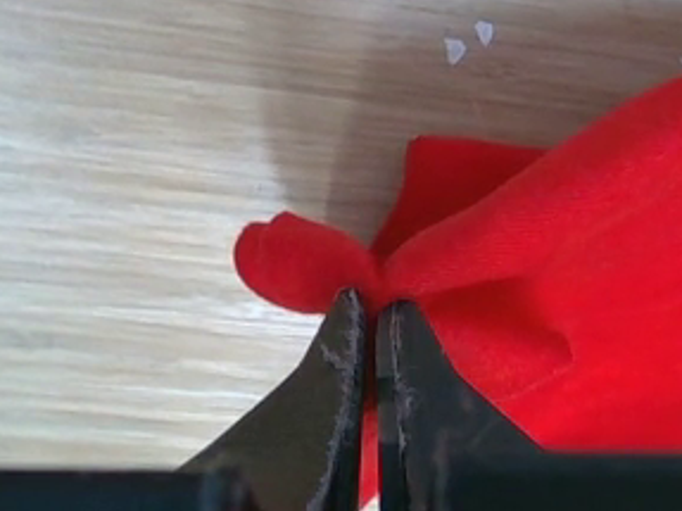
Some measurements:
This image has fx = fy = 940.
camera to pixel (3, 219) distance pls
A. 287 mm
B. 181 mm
A.
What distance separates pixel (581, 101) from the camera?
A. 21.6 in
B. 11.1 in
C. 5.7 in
B.
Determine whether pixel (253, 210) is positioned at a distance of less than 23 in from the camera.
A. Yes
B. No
A.
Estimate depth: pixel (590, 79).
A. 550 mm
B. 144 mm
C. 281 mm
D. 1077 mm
C.
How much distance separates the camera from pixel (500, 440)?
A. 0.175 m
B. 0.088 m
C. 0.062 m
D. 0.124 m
B.
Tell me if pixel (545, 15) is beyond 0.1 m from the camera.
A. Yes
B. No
A.
